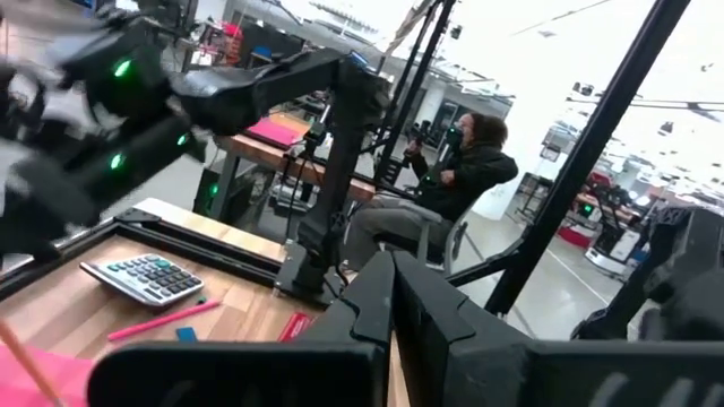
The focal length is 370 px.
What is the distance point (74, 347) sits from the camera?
433 millimetres

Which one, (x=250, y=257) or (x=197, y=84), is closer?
(x=197, y=84)

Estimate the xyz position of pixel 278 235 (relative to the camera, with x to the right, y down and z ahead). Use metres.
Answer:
(-0.586, 0.202, 2.516)

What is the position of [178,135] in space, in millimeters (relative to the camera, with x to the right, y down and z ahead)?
(-176, -67, 344)

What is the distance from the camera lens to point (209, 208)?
192.7cm

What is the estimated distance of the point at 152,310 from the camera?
53.3 centimetres

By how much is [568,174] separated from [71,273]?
2.633 ft

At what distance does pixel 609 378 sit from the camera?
0.117 ft

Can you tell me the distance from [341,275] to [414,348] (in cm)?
66.3

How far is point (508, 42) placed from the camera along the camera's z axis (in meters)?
4.538

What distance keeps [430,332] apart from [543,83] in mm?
5272

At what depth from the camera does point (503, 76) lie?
466.0 centimetres

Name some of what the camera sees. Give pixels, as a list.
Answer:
- person [464, 170]

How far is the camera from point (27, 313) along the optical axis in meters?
0.451

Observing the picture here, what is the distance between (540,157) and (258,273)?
4.967m

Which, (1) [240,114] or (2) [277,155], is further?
(2) [277,155]

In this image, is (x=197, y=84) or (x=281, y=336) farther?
(x=281, y=336)

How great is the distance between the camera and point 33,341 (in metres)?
0.420
